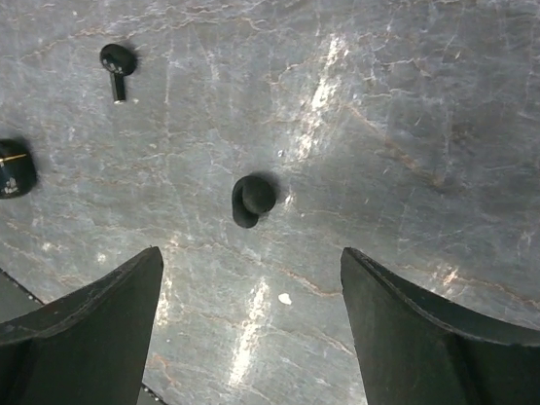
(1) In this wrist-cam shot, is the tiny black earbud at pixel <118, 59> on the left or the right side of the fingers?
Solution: Left.
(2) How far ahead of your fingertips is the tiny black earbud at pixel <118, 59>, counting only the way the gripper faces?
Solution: Approximately 10.5 cm.
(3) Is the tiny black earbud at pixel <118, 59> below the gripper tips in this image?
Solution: No.
